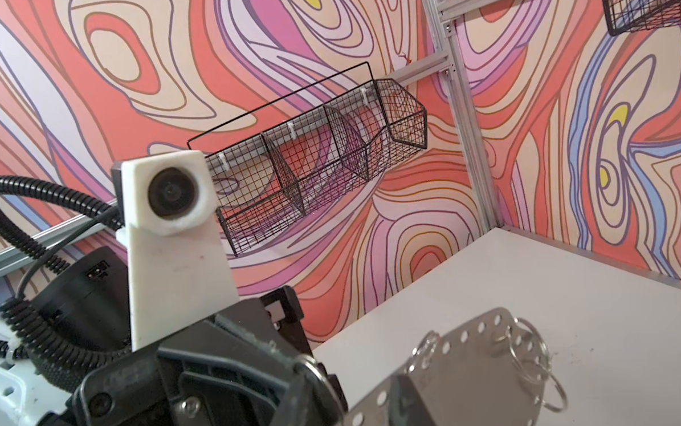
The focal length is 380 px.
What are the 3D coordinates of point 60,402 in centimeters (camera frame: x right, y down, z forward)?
(-17.9, 11.2, 25.6)

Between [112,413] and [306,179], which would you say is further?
[306,179]

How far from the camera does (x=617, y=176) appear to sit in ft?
1.973

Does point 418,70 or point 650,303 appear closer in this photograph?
point 650,303

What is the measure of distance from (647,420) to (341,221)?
20.61 inches

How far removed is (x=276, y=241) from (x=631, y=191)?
605mm

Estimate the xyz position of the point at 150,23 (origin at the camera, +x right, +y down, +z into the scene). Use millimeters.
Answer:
(-305, -286, 592)

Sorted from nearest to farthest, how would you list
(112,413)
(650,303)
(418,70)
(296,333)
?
(112,413) → (296,333) → (650,303) → (418,70)

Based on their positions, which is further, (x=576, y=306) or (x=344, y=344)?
(x=344, y=344)

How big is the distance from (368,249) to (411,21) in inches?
17.84

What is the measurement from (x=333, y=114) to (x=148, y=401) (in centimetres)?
60.6

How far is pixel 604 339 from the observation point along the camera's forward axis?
52.9cm

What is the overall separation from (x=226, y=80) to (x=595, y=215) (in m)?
0.684

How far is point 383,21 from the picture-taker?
73.3 cm

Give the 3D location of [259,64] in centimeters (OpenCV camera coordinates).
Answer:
(-14.6, -24.9, 66.3)

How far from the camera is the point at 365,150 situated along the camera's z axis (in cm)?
72.6

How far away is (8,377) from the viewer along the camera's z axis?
26.4 centimetres

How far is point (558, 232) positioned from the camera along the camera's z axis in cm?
76.1

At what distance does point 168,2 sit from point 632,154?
2.490 ft

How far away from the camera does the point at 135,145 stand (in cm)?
62.0

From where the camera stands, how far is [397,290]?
2.836 ft

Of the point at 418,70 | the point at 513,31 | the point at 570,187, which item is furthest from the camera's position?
the point at 418,70

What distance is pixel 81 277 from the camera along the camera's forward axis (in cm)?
21.7
